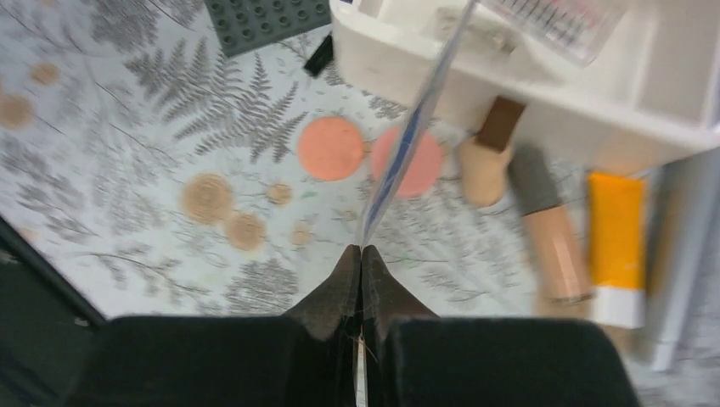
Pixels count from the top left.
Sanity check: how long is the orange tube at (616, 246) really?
0.116 m

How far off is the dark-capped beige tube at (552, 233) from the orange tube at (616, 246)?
0.055 m

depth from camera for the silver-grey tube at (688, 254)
0.263 m

